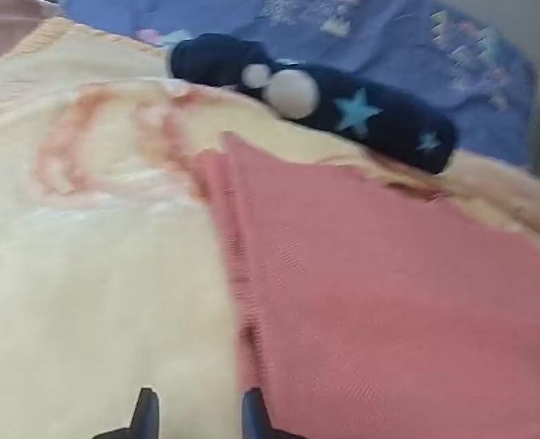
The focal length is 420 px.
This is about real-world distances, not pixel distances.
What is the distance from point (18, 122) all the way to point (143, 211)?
0.150m

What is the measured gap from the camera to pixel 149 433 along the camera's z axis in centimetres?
9.1

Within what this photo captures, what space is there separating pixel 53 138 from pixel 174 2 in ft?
2.911

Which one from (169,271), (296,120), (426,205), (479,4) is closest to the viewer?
(169,271)

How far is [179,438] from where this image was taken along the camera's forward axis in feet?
0.443

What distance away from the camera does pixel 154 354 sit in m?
0.160

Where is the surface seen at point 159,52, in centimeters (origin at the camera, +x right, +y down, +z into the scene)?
(-18.6, -30.8, 70.5)

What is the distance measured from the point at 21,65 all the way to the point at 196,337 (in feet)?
1.415

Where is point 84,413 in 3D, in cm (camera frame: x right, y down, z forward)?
(-6.5, 6.8, 12.8)

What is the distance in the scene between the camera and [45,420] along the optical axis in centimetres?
12.0

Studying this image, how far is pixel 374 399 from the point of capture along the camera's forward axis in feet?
0.581

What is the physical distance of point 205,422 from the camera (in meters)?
0.145

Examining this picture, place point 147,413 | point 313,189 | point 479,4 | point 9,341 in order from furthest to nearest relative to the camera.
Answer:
point 479,4 > point 313,189 > point 9,341 > point 147,413

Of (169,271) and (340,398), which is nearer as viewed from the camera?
(340,398)

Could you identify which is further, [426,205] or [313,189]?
[426,205]

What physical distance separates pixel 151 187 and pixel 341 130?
1.005ft

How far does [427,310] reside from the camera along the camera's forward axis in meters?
0.258

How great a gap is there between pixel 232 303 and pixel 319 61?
3.387ft

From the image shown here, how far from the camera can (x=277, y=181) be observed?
31.1cm

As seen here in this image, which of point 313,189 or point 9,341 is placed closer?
point 9,341

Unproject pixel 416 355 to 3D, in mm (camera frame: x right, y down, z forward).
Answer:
(83, 71, 215)

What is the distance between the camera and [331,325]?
0.208 metres

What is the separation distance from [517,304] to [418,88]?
3.310 feet
